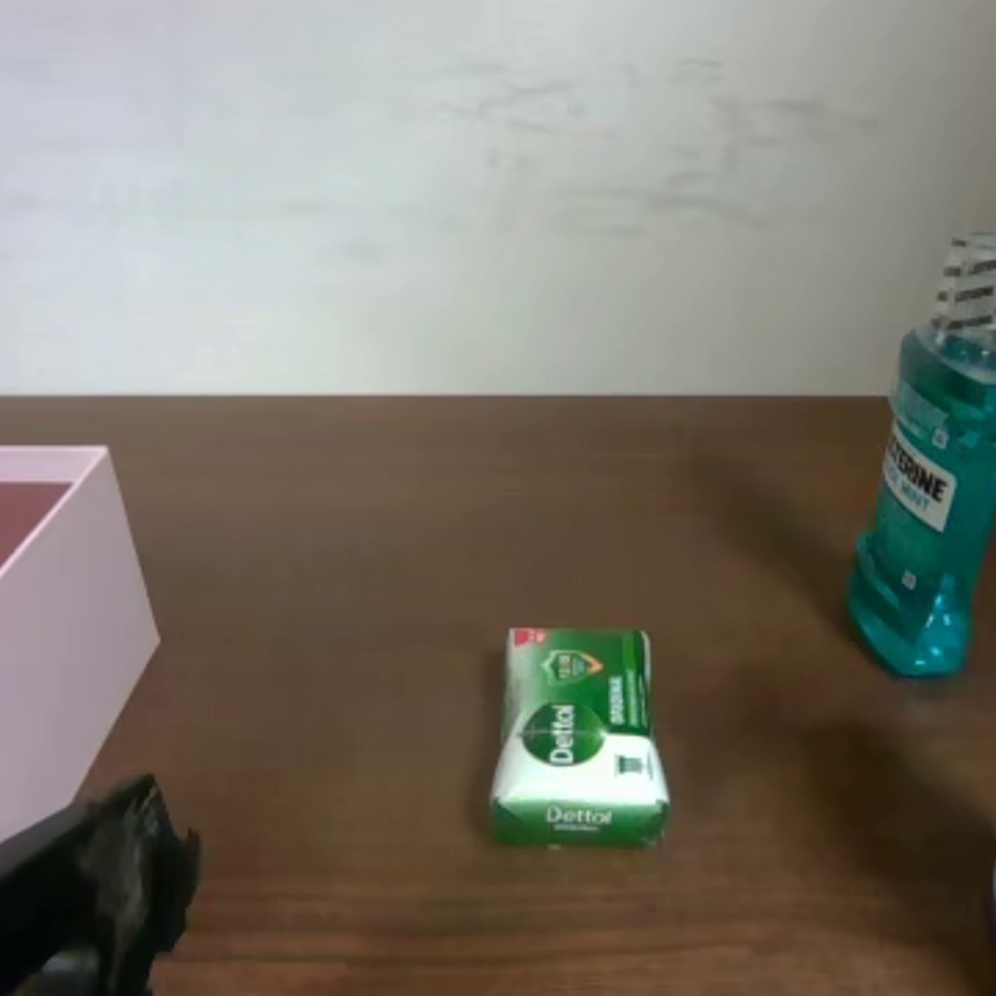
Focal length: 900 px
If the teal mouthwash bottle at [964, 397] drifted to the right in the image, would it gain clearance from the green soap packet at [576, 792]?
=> yes
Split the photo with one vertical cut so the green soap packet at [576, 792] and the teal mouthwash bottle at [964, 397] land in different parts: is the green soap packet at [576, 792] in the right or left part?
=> left
